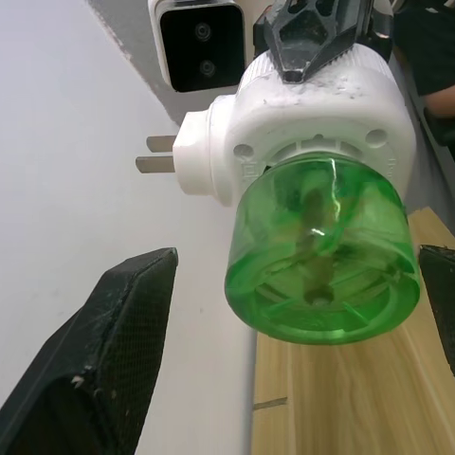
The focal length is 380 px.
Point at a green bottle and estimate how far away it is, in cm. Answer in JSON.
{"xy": [321, 272], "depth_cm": 8.7}
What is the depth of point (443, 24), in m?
0.84
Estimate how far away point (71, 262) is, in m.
0.30
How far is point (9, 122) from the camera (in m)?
0.32
